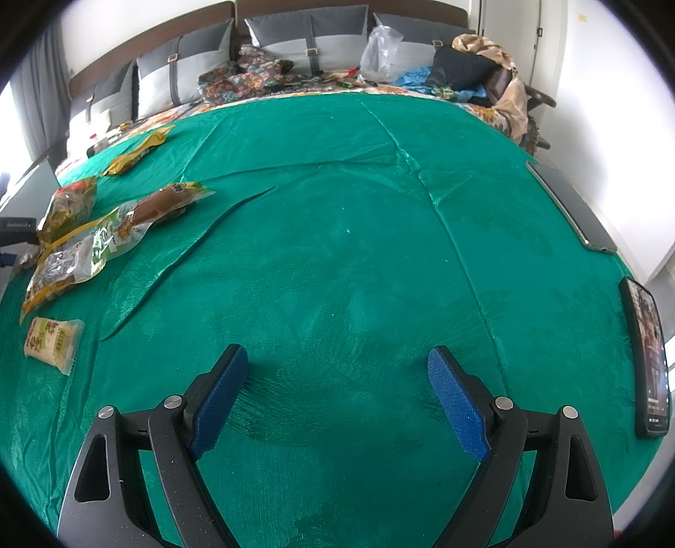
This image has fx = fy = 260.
Which one is deeper in the image, the spot at [151, 352] or the spot at [360, 436]? Answer in a sentence.

That would be the spot at [151, 352].

How far does the spot at [219, 106] lie from the point of view of this shot? Tell me briefly.

About 71.1 centimeters from the camera.

The spot at [124, 347] nearer to the lens than the spot at [306, 106]? Answer yes or no.

Yes.

How much distance lies between the spot at [151, 352] and the spot at [306, 106], point to point? Answer in a sentence.

It's about 42.4 centimeters.

Of the spot at [384, 256] and the spot at [419, 481], which sits deeper in the scene? Answer in a sentence.

My answer is the spot at [384, 256].

